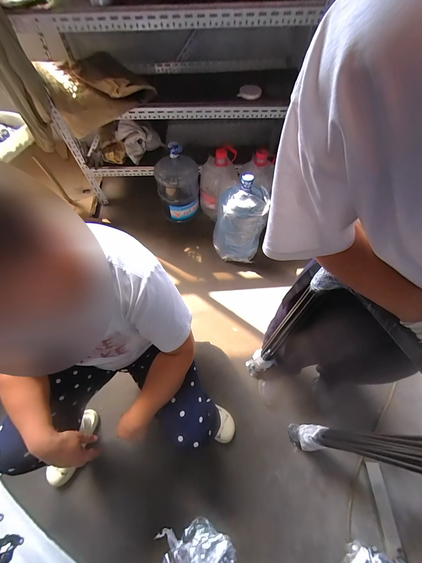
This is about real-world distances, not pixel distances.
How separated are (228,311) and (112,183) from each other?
4.103 ft

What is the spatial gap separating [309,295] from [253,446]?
2.620 ft

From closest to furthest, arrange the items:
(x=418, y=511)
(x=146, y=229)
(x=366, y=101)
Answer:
(x=366, y=101) → (x=418, y=511) → (x=146, y=229)

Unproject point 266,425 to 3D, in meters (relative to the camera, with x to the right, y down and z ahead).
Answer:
(0.232, 0.605, 0.980)

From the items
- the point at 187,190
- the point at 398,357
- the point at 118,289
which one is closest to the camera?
the point at 118,289

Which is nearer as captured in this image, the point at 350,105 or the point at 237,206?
the point at 350,105

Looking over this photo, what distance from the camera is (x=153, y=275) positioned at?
1.650ft

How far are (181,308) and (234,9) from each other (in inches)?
47.39

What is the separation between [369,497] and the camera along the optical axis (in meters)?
0.878

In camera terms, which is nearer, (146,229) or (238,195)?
(238,195)

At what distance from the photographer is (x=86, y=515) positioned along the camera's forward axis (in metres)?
0.841

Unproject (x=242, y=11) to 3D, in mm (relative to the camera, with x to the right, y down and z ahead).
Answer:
(126, -1066, 917)

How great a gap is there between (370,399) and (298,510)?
1.815ft

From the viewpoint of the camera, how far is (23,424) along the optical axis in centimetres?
54.4

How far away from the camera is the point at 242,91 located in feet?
4.035

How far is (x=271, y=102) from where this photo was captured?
1232 mm

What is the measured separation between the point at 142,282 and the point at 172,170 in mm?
1031

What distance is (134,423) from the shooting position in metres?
0.593

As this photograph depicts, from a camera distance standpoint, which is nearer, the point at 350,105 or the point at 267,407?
the point at 350,105

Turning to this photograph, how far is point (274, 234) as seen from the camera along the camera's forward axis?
290 mm

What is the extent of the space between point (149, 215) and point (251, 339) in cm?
117.2

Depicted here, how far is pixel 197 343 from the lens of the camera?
1.153 meters

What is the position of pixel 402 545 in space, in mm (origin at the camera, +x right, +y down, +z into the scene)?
(665, 914, 806)
